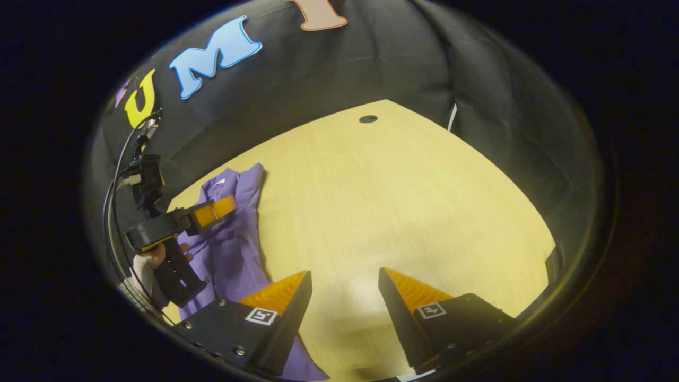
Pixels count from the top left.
Q: Can you see whether the spot at column 440, row 260 or the spot at column 414, row 295 is farther from the camera? Use a full sentence.
A: Between the spot at column 440, row 260 and the spot at column 414, row 295, the greater distance from the camera belongs to the spot at column 440, row 260.
Q: With the spot at column 423, row 208 as zero, what's the depth of the spot at column 303, row 135? Use a full sentence.
A: Behind the spot at column 423, row 208, at a greater camera distance, sits the spot at column 303, row 135, by 25.6 cm.
Q: Need depth of the spot at column 269, row 74 from the camera. Use a full sentence.
A: Looking through the camera, the spot at column 269, row 74 is about 35.5 cm away.
Q: Need depth of the spot at column 451, row 224 from the camera. Use a full sentence.
A: As far as I can tell, the spot at column 451, row 224 is 19.7 cm from the camera.
Q: Report the depth value at the spot at column 473, row 248. Use a full sentence.
A: The distance from the camera to the spot at column 473, row 248 is 16.3 cm.
